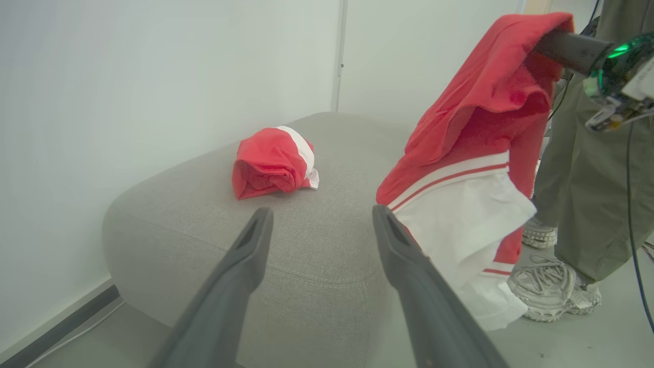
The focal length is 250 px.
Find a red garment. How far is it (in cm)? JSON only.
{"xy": [273, 165], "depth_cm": 39.4}
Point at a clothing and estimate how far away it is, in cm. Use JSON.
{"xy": [580, 190], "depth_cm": 54.4}
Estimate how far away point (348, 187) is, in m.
0.482
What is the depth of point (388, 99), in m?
1.471
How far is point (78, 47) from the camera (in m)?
0.445
